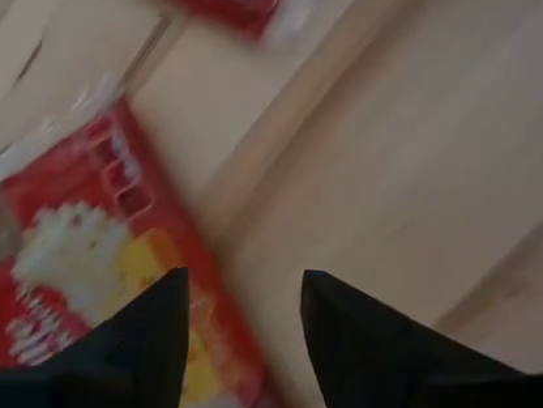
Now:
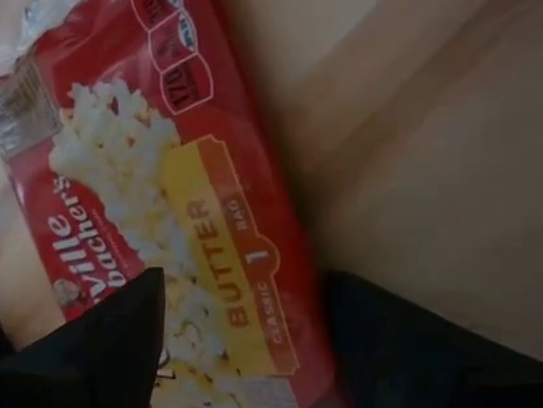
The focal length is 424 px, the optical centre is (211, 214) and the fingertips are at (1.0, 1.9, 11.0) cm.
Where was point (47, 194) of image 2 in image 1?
[7, 303]
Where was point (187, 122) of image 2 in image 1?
[137, 223]
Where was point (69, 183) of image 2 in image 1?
[32, 289]
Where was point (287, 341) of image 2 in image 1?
[227, 362]
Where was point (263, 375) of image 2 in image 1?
[214, 395]
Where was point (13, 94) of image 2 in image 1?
out of view
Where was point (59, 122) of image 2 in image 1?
[22, 241]
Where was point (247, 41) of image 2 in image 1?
[169, 171]
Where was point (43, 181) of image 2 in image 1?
[3, 292]
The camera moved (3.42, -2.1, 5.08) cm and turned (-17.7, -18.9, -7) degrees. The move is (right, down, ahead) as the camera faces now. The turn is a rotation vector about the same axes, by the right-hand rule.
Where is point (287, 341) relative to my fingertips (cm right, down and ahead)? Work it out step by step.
Same point in image 1: (227, 362)
Lens distortion: small
With the camera's turn undone = (227, 362) rotated by (17.7, 18.9, 7) degrees = (359, 239)
Disparity in y = 239 - 341 = -102 px
Pixels from centre = 239 - 214 = 25 px
Depth = (focal length × move down - pixels from centre × move ahead) / disparity = (424 × (-2.1) - 25 × 5.08) / (-102) = (-890.4 - 127) / (-102) = -1017.4 / (-102) = 10.0 cm
Right of the camera = (x - centre x) × depth / focal length = (287 - 211) × 10.0 / 424 = 1.8 cm
Down from the camera = (y - centre y) × depth / focal length = (341 - 214) × 10.0 / 424 = 3.0 cm
From the fingertips = (right, down, depth) - fingertips = (1.8, 3.0, 10.0) - (1.0, 1.9, 11.0) = (0.8, 1.1, -1.0) cm
Between the fingers? yes
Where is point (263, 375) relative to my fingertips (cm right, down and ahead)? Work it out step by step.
Same point in image 1: (214, 395)
Lens distortion: small
With the camera's turn undone = (214, 395) rotated by (17.7, 18.9, 7) degrees = (340, 266)
Disparity in y = 266 - 375 = -109 px
Pixels from centre = 266 - 214 = 52 px
Depth = (focal length × move down - pixels from centre × move ahead) / disparity = (424 × (-2.1) - 52 × 5.08) / (-109) = (-890.4 - 264.16) / (-109) = -1154.56 / (-109) = 10.6 cm
Right of the camera = (x - centre x) × depth / focal length = (263 - 211) × 10.6 / 424 = 1.3 cm
Down from the camera = (y - centre y) × depth / focal length = (375 - 214) × 10.6 / 424 = 4.0 cm
From the fingertips = (right, down, depth) - fingertips = (1.3, 4.0, 10.6) - (1.0, 1.9, 11.0) = (0.3, 2.1, -0.4) cm
Between the fingers? no
